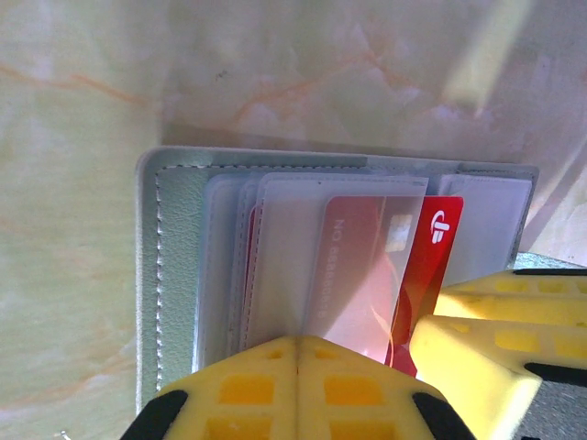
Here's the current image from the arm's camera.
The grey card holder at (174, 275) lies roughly 0.037m from the fingertips.
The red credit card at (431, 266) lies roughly 0.050m from the fingertips.
